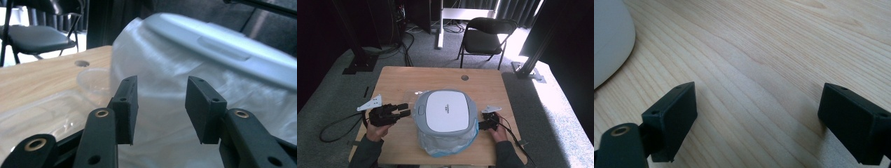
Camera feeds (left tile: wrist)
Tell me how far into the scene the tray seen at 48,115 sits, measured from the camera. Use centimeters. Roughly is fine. 32 cm
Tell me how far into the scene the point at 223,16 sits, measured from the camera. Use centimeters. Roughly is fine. 115 cm
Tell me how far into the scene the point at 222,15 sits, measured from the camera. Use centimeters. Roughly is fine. 115 cm
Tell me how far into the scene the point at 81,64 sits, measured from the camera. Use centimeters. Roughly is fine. 53 cm
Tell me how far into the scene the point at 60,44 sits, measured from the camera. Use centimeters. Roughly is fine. 101 cm
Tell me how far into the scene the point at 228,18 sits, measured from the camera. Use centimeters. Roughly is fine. 114 cm
